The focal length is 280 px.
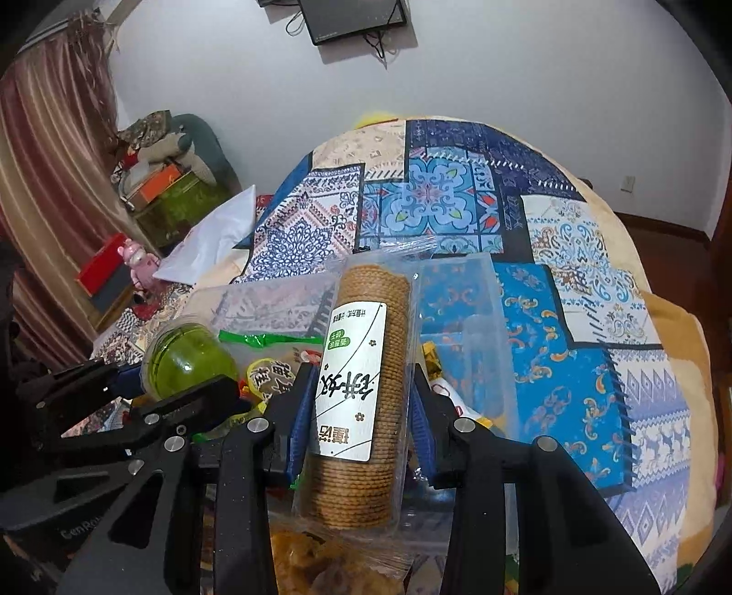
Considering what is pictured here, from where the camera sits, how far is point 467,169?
35.9cm

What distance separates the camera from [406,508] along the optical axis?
0.456 ft

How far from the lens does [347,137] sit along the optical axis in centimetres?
44.6

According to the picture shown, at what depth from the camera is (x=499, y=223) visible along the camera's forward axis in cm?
32.3

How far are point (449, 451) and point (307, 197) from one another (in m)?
0.420

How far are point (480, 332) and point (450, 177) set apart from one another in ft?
0.875

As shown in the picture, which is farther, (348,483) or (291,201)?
(291,201)

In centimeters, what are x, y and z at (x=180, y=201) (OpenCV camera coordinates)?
(-93.3, -54.0, 120.2)

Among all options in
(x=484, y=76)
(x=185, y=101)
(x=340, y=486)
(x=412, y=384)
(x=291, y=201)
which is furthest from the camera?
(x=185, y=101)

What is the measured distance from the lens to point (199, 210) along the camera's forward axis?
130.6 cm

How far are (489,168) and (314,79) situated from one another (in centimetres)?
108.7

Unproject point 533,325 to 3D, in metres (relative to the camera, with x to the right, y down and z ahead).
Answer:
(0.144, 0.018, 0.201)

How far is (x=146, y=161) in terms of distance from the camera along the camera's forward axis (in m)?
1.112

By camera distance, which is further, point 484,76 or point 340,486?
point 484,76

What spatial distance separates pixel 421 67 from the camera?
2.724 ft

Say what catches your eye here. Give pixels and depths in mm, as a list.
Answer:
- jelly cup (183, 362): 120 mm

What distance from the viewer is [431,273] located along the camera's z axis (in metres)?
0.177

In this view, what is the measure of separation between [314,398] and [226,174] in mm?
1688
